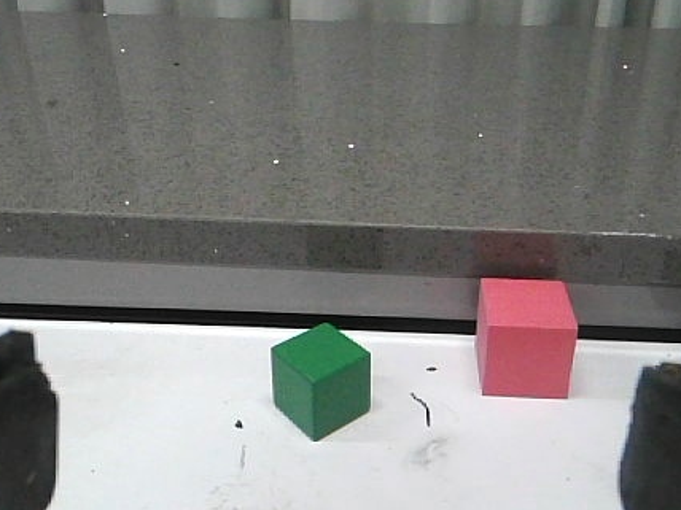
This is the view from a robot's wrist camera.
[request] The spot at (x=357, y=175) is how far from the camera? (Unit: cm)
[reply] 64.4 cm
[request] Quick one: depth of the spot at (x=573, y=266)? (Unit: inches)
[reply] 22.5 in
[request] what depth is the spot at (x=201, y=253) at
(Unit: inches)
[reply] 23.5 in
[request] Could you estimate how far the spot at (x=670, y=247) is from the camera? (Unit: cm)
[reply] 55.6 cm
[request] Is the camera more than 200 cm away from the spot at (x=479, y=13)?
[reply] No
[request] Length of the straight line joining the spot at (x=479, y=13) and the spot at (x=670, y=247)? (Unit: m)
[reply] 0.674 m
